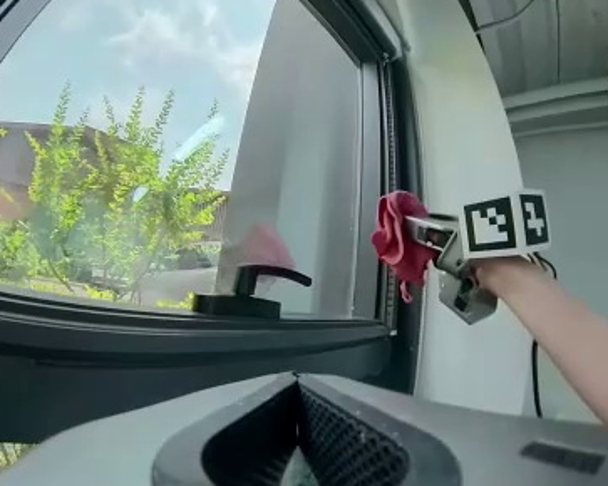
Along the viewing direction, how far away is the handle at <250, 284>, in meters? 0.289 m
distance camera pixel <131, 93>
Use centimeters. 25.1 cm
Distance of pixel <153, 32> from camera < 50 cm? yes
